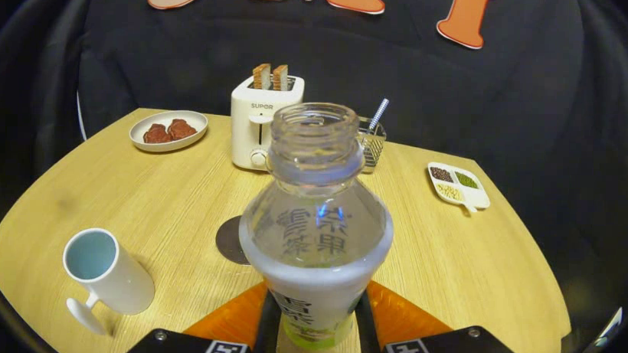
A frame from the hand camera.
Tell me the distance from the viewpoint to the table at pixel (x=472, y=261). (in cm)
Roughly 33.2cm
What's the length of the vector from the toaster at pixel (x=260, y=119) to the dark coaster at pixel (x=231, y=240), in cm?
Roughly 21.8cm
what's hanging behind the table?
A dark cloth backdrop hangs behind it.
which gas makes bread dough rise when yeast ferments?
carbon dioxide
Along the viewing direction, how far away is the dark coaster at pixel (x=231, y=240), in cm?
Roughly 32.4cm
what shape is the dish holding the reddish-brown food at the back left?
It is a shallow oval.
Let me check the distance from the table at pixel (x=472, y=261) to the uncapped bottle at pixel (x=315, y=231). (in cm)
Roughly 38.8cm
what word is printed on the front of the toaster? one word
SUPOR
